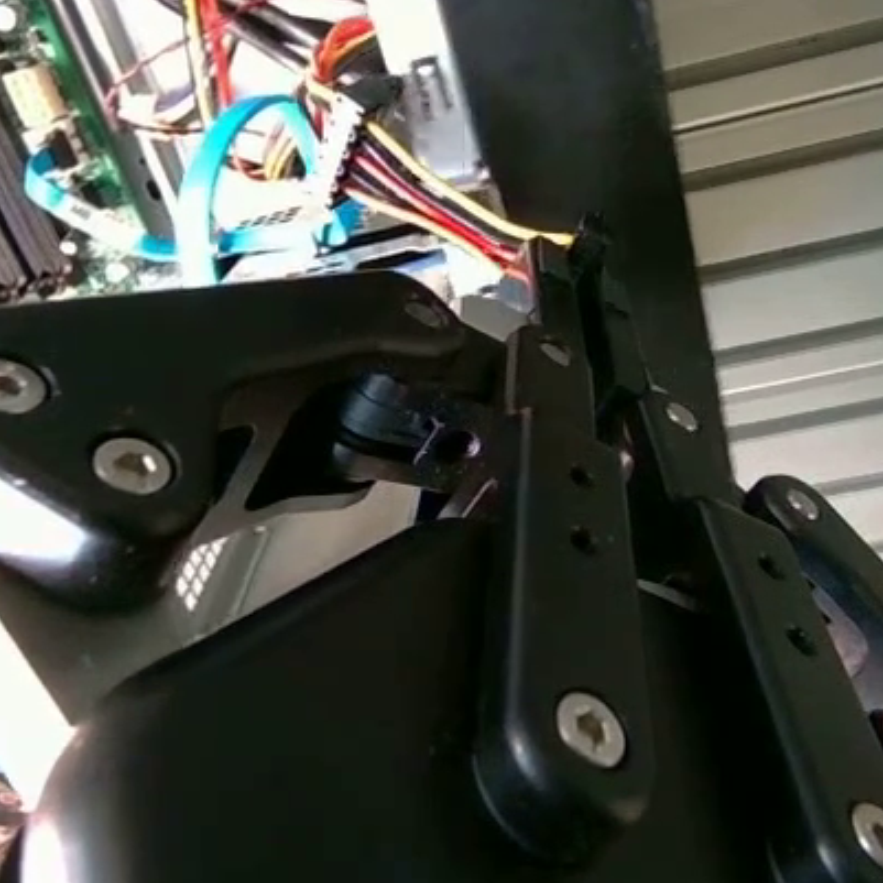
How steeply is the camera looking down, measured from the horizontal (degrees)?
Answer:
58°
